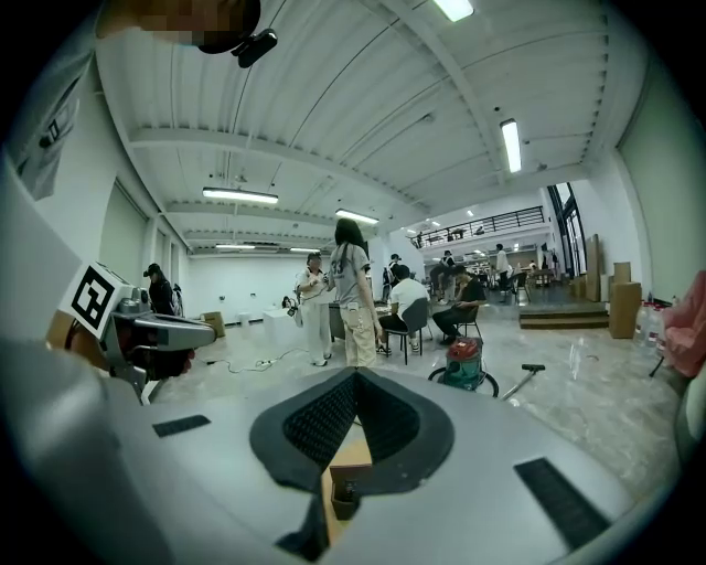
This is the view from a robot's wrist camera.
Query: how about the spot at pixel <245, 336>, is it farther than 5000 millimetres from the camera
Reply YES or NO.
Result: NO
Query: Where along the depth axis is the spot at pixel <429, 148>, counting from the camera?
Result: 188.3 centimetres
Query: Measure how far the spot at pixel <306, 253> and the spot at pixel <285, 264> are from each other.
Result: 96.3 centimetres
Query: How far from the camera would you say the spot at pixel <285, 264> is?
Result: 609.2 centimetres
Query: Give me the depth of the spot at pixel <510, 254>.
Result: 335.7 centimetres
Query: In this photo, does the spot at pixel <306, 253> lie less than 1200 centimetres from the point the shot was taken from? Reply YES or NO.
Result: YES
